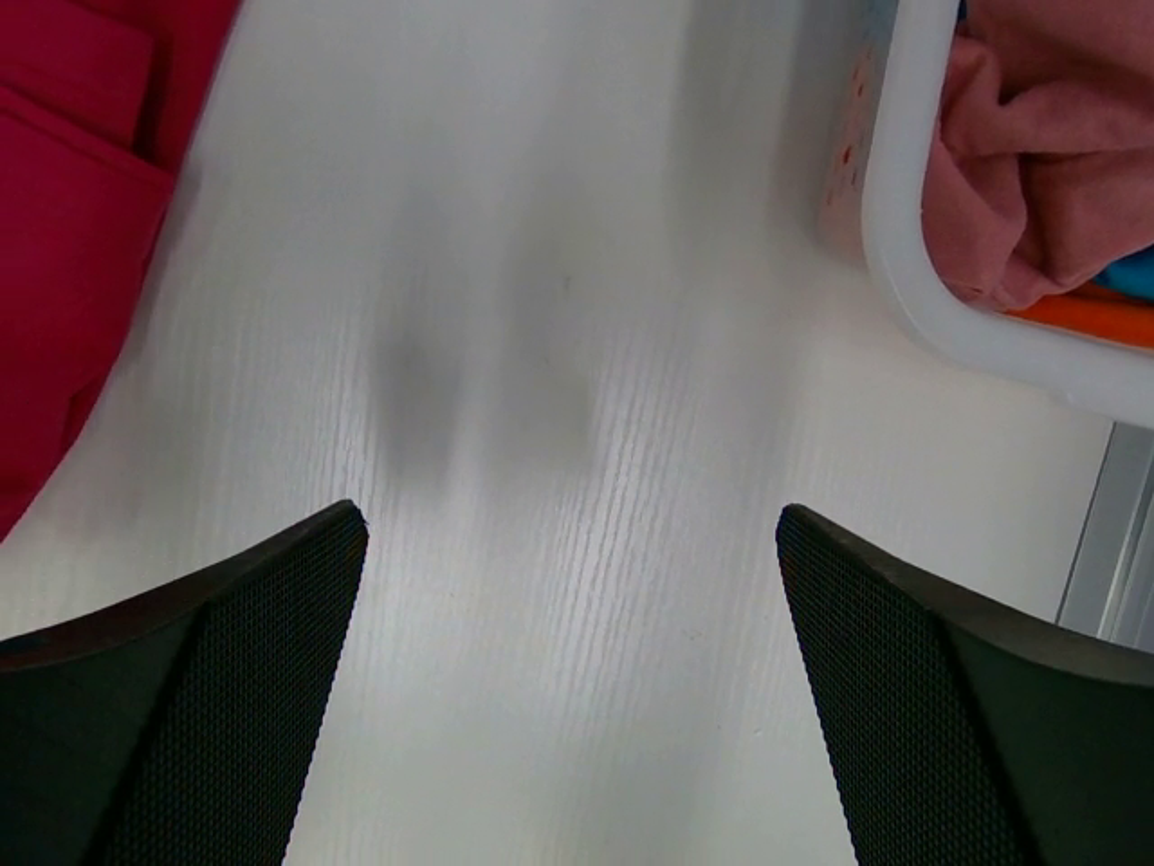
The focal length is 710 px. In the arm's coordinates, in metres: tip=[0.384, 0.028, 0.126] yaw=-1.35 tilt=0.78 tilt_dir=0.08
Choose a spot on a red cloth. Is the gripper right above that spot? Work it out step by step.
Red cloth: at (105, 80)
Where the gripper would land: (531, 449)
Gap right in the picture ≈ -0.125 m
Gap up in the picture ≈ 0.113 m
Picture right, in the arm's axes = (cos(yaw), sin(yaw)) = (cos(-1.35), sin(-1.35)) = (0.219, -0.976)
Picture up, in the arm's axes = (-sin(yaw), cos(yaw)) = (0.976, 0.219)
Move = gap right * picture right + gap up * picture up = -0.125 * (0.219, -0.976) + 0.113 * (0.976, 0.219) = (0.083, 0.147) m
Goal = tip + move = (0.384, 0.028) + (0.083, 0.147) = (0.467, 0.175) m
Distance to move = sqrt(0.083^2 + 0.147^2) = 0.169 m
Lined up (within 0.02 m)? 0.169 >= 0.02, so no
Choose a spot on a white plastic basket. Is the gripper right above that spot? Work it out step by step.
White plastic basket: at (871, 217)
Where the gripper would land: (531, 449)
Gap right in the picture ≈ 0.069 m
Gap up in the picture ≈ 0.065 m
Picture right, in the arm's axes = (cos(yaw), sin(yaw)) = (cos(-1.35), sin(-1.35)) = (0.219, -0.976)
Picture up, in the arm's axes = (-sin(yaw), cos(yaw)) = (0.976, 0.219)
Move = gap right * picture right + gap up * picture up = 0.069 * (0.219, -0.976) + 0.065 * (0.976, 0.219) = (0.079, -0.053) m
Goal = tip + move = (0.384, 0.028) + (0.079, -0.053) = (0.463, -0.025) m
Distance to move = sqrt(0.079^2 + (-0.053)^2) = 0.095 m
Lined up (within 0.02 m)? 0.095 >= 0.02, so no
